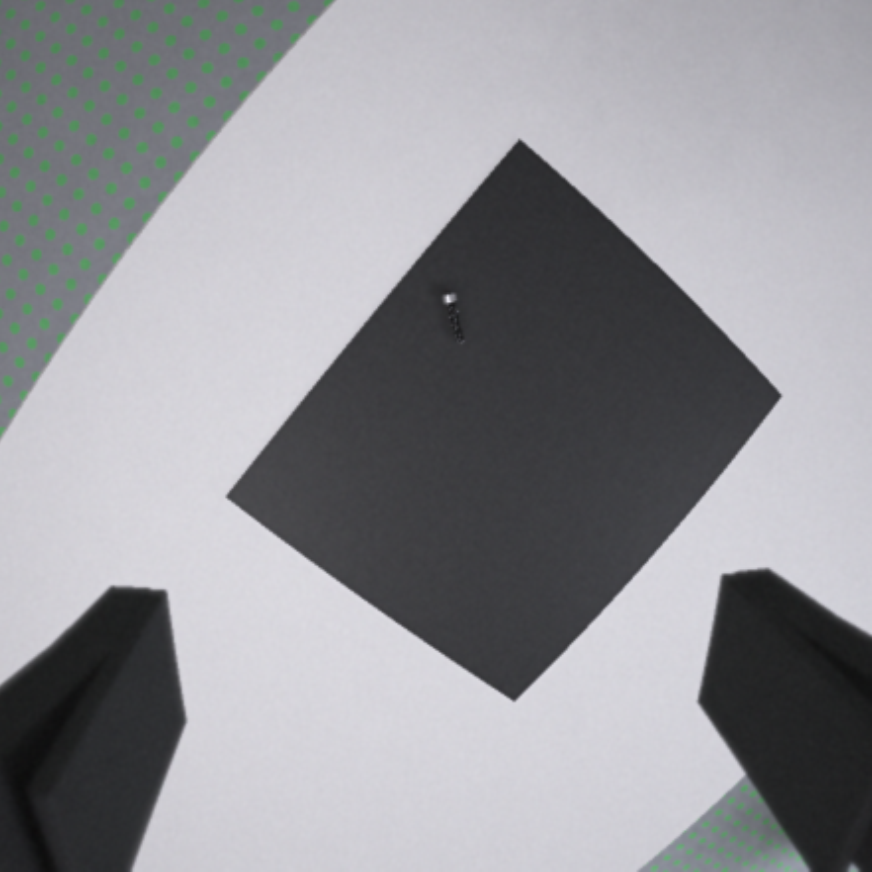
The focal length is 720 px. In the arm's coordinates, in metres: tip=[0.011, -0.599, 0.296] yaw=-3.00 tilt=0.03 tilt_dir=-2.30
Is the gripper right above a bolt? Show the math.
Bolt: at (453, 315)
Where the gripper would land: (384, 370)
Gap right in the image ≈ 0.035 m
Gap up in the image ≈ 0.029 m
Image right, in the arm's axes = (cos(yaw), sin(yaw)) = (cos(-3.00), sin(-3.00)) = (-0.990, -0.141)
Image up, in the arm's axes = (-sin(yaw), cos(yaw)) = (0.141, -0.990)
Move = gap right * image right + gap up * image up = 0.035 * (-0.990, -0.141) + 0.029 * (0.141, -0.990) = (-0.031, -0.034) m
Goal = tip + move = (0.011, -0.599) + (-0.031, -0.034) = (-0.020, -0.633) m
Length of the move = sqrt((-0.031)^2 + (-0.034)^2) = 0.046 m
Lined up (within 0.02 m)? 0.046 >= 0.02, so no
